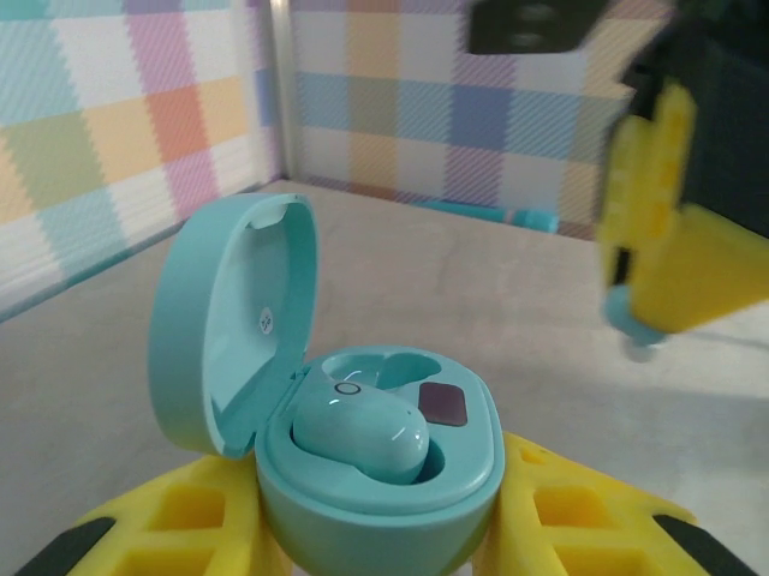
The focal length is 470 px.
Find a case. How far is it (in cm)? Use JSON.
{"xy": [397, 481], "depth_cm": 6.5}
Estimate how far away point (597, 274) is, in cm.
54.5
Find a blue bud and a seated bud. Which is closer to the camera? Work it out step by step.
Blue bud: pixel (627, 315), depth ≈ 13.7 cm
Seated bud: pixel (362, 436), depth ≈ 6.5 cm
Comparison: 6.5 < 13.7
Closer to the camera: seated bud
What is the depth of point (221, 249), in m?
0.058
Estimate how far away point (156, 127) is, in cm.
61.4
